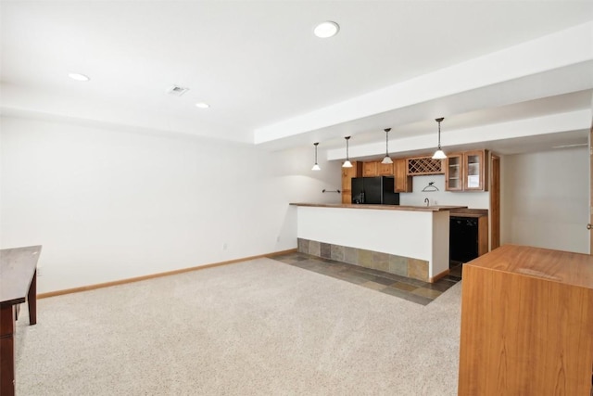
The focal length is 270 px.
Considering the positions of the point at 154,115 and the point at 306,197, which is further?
the point at 306,197

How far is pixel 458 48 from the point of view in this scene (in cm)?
217

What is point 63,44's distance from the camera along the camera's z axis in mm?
2113

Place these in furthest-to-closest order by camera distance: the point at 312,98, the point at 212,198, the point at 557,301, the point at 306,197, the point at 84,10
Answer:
the point at 306,197 > the point at 212,198 > the point at 312,98 > the point at 84,10 > the point at 557,301

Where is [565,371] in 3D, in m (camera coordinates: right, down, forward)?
(1.14, 0.73, 1.15)

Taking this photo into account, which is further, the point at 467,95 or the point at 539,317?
the point at 467,95

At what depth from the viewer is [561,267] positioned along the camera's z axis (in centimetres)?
138

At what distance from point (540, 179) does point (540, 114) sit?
2565 mm

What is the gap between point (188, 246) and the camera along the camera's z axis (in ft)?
15.2

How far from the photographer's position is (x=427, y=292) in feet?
11.8

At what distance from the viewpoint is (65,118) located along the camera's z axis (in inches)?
131

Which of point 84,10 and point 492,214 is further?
point 492,214

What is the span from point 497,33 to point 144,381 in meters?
3.54

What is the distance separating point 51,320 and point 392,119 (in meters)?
4.39

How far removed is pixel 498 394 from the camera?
1.31m

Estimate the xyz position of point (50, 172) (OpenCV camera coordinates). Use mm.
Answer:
(-3140, -319, 3469)

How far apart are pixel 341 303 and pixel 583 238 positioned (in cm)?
531

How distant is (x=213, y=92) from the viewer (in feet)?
10.2

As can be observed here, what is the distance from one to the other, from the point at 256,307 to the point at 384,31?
2954 mm

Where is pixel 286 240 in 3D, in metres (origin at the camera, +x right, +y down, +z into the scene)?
(-0.22, 0.95, 6.04)

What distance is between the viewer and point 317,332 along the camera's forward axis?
101 inches

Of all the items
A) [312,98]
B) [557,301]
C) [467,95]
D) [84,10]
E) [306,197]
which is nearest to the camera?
[557,301]

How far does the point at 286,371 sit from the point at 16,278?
197 cm
